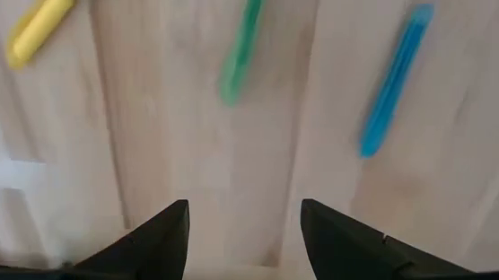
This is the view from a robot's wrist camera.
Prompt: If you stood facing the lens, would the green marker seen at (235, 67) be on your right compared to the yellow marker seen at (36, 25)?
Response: no

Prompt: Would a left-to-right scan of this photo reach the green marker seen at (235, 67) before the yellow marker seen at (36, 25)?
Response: no

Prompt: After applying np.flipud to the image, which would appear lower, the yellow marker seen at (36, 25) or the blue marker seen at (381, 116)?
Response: the yellow marker

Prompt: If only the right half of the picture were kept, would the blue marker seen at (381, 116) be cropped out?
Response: no

